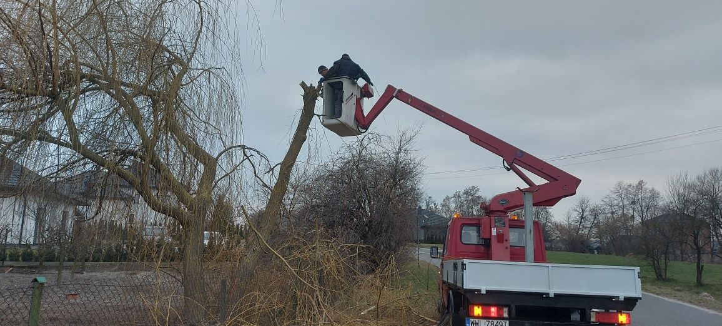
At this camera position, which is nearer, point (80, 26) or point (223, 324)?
point (80, 26)

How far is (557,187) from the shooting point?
8.06 meters

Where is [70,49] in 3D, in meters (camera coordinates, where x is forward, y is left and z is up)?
(4.04, 2.28, 0.89)

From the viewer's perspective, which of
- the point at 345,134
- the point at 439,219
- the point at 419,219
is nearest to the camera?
the point at 345,134

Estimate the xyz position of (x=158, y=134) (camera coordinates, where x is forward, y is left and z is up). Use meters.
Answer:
(4.32, 1.70, 0.24)

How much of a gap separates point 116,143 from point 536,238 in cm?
675

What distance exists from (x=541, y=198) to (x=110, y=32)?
254 inches

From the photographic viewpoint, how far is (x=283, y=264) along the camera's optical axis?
5.47 m

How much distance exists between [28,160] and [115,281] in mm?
3581

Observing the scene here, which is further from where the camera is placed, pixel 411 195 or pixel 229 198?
pixel 411 195

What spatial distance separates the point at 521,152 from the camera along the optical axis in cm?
838

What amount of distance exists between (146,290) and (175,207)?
3.18ft

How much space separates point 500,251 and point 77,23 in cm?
657

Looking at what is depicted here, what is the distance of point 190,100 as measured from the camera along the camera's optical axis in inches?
183

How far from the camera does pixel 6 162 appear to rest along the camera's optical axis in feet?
12.9

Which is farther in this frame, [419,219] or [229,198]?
[419,219]

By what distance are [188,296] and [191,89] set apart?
6.67 feet

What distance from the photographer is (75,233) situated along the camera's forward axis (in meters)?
4.80

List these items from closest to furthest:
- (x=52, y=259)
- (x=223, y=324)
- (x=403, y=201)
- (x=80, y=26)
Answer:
(x=80, y=26)
(x=223, y=324)
(x=52, y=259)
(x=403, y=201)

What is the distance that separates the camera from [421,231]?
20.4 metres

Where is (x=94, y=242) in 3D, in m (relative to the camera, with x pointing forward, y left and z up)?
(4.69, 2.43, -0.72)

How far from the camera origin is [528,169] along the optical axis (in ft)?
27.4

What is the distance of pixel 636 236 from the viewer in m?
26.6
